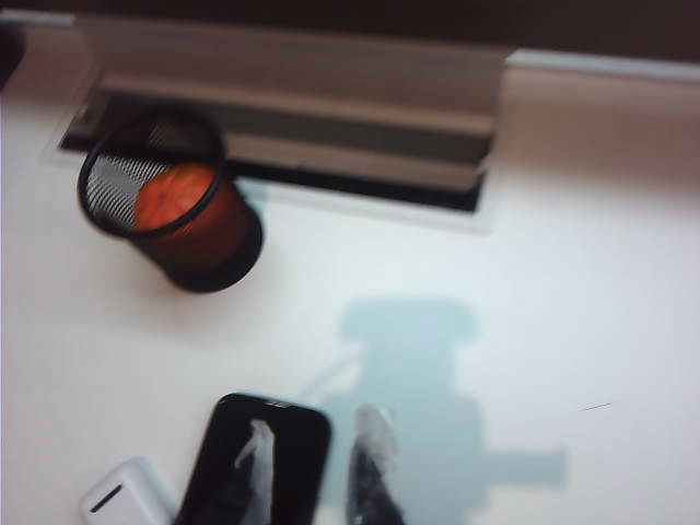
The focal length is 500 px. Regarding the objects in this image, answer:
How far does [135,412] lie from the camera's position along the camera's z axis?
0.34 m

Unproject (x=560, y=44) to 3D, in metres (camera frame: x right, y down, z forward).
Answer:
(0.153, -0.163, 0.375)

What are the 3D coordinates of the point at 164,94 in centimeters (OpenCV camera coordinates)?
(-17.8, -15.4, 46.3)

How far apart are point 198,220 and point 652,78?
0.37 metres

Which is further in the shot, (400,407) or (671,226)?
(671,226)

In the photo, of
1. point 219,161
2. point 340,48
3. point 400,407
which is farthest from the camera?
point 340,48

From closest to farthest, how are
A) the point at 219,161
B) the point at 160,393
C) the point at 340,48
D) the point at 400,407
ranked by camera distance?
the point at 219,161
the point at 400,407
the point at 160,393
the point at 340,48

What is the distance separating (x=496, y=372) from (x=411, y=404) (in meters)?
0.06

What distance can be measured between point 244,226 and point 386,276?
0.11m

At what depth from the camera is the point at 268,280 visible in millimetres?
372

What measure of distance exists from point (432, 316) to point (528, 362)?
0.225 feet

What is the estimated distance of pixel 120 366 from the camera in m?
0.36

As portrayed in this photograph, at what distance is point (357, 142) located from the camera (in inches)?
16.24

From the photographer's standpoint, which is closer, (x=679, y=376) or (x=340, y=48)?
(x=679, y=376)

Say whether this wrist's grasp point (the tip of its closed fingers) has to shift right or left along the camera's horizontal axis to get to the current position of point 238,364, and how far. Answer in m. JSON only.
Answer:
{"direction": "left", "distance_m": 0.073}

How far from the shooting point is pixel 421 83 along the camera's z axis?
395 mm

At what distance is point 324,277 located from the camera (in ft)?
1.21

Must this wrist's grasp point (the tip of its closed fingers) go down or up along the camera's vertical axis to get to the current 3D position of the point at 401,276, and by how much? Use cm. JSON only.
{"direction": "up", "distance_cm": 2.6}

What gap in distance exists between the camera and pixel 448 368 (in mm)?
331

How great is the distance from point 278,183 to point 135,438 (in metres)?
0.21

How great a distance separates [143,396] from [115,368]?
32mm

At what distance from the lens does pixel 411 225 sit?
0.38 metres

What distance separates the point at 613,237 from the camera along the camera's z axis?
1.156ft

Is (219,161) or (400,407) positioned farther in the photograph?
(400,407)

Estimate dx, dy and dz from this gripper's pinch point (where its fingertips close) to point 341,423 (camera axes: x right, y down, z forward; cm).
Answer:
(-0.1, 6.9, 22.9)

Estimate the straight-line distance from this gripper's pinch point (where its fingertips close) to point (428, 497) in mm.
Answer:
238

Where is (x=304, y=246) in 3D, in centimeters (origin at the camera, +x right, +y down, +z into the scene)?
(-4.0, -1.1, 38.0)
